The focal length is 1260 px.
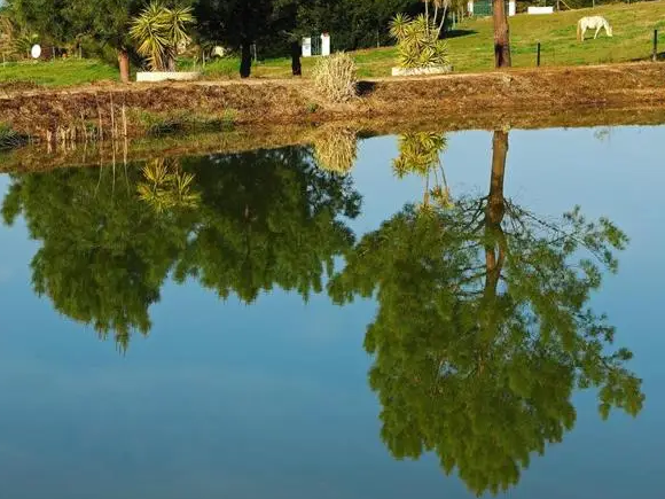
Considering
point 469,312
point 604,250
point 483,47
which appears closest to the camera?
point 469,312

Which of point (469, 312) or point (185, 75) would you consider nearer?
point (469, 312)

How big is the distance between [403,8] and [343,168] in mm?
44248

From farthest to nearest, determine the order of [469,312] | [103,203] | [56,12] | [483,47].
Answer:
[483,47]
[56,12]
[103,203]
[469,312]

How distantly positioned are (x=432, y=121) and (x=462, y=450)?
1227 inches

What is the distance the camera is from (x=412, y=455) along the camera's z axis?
36.5 feet

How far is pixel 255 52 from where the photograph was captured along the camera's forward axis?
68544 millimetres

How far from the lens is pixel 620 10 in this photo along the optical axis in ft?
239

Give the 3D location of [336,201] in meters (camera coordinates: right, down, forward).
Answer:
(0.08, -0.95, 24.87)

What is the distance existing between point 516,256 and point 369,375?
6187mm

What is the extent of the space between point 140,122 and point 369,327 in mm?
24883

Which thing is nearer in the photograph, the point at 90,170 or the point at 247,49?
the point at 90,170

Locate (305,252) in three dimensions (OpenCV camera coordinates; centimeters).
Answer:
(-43, 5, 1986)

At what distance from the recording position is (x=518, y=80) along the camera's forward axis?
45.7 metres

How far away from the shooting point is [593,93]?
149 ft

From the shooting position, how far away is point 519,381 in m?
12.8

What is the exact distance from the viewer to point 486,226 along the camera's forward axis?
21.6m

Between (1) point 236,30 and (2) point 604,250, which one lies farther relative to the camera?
(1) point 236,30

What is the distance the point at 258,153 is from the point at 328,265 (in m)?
14.2

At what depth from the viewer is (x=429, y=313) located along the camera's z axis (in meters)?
15.4

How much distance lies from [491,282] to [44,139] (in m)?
23.2

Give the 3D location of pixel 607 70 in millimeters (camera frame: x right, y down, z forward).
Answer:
(10200, -6644, 46625)

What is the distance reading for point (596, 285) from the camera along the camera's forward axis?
17.0 m
